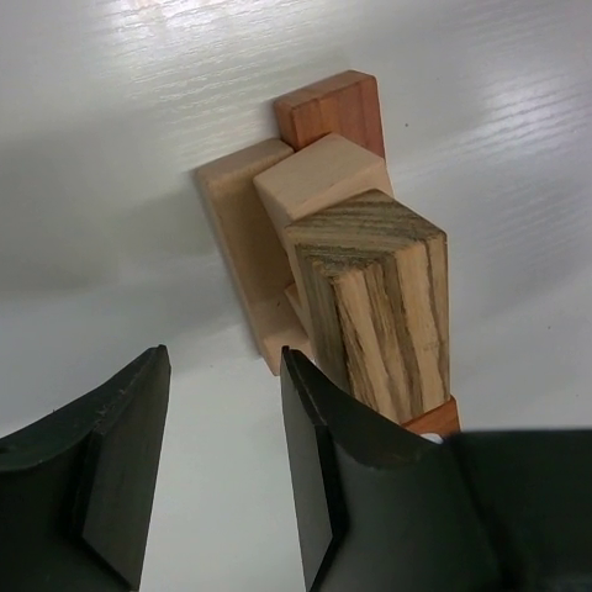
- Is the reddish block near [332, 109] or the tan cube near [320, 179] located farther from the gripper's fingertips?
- the reddish block
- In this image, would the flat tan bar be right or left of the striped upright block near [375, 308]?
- left
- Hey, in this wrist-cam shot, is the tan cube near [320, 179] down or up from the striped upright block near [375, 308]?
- up
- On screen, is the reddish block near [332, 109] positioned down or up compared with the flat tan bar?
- up
